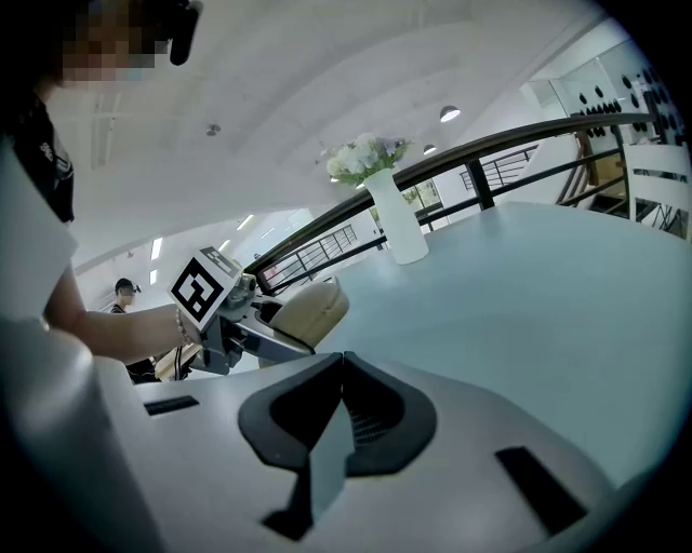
Input: The point at (290, 198) or the point at (323, 292), which one's closer? Answer in a sentence.
Output: Between the point at (323, 292) and the point at (290, 198), the one more in the foreground is the point at (323, 292).
Input: Give the pixel coordinates of a white vase. If it isn't there, say None.
Output: (394, 223)
